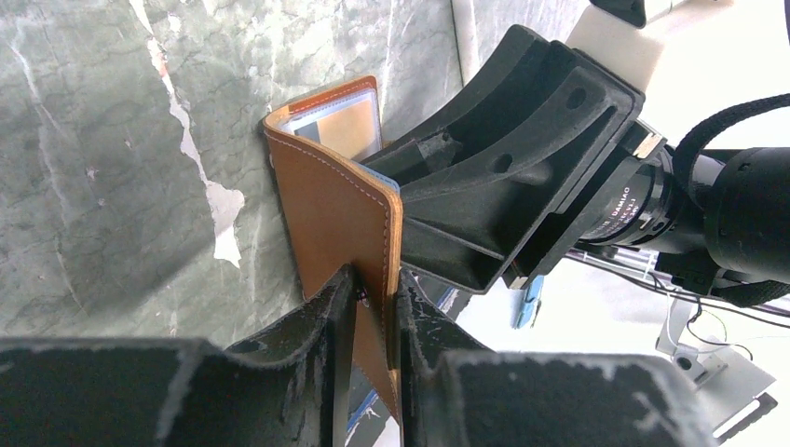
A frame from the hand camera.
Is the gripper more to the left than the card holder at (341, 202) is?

no

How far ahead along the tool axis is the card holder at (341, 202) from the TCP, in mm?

11 millimetres or so.

